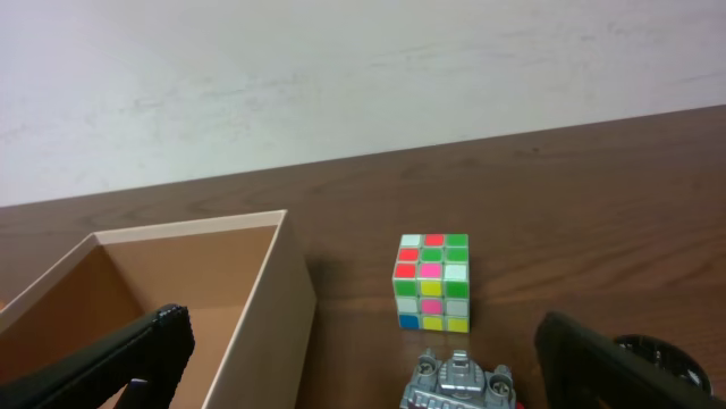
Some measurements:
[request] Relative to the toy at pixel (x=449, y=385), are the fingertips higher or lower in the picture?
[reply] Higher
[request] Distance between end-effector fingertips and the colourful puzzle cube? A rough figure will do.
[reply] 19 cm
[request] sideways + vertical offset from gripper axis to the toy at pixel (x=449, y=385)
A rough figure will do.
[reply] Right: 5 cm, down: 9 cm
